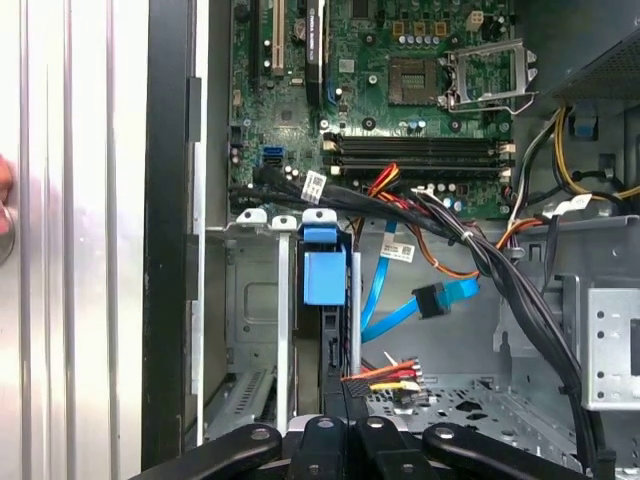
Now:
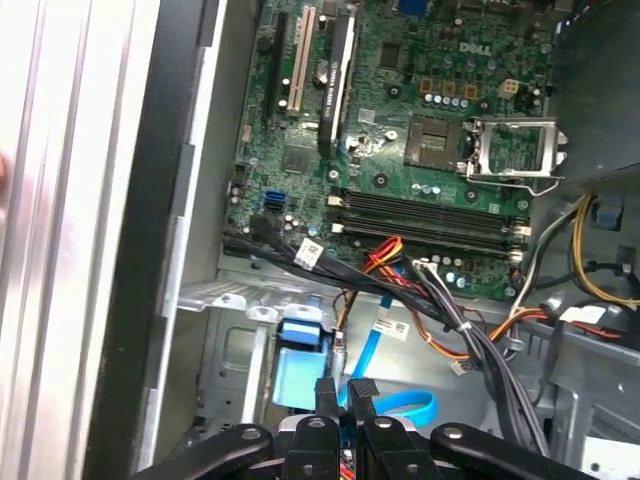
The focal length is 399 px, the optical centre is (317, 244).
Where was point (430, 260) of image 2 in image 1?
[426, 187]
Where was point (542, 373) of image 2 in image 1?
[545, 269]
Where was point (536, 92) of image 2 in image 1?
[501, 20]
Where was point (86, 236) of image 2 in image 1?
[98, 219]
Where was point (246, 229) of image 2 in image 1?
[250, 185]
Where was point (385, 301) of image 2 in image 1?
[390, 225]
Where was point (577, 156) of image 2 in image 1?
[547, 70]
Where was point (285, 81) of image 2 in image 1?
[266, 43]
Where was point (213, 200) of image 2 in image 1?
[216, 158]
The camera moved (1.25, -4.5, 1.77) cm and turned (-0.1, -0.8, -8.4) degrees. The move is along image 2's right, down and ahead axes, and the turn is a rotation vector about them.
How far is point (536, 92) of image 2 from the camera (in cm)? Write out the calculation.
Match in image 1: (501, 20)
Lens distortion: small
With the camera's turn undone = (501, 20) rotated by (0.1, 0.8, 8.4) degrees = (539, 47)
Disparity in y = 47 - 92 = -45 px
Pixels from centre = 47 - 244 = -197 px
Depth = (focal length * move down - pixels from centre * move ahead) / disparity = (399 * (-4.5) - (-197) * 1.77) / (-45) = (-1795.5 - (-348.69)) / (-45) = -1446.81 / (-45) = 32.2 cm
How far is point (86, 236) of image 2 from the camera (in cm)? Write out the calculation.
Match in image 1: (98, 219)
Lens distortion: small
With the camera's turn undone = (98, 219) rotated by (0.1, 0.8, 8.4) degrees = (111, 187)
Disparity in y = 187 - 236 = -49 px
Pixels from centre = 187 - 244 = -57 px
Depth = (focal length * move down - pixels from centre * move ahead) / disparity = (399 * (-4.5) - (-57) * 1.77) / (-49) = (-1795.5 - (-100.89)) / (-49) = -1694.61 / (-49) = 34.6 cm
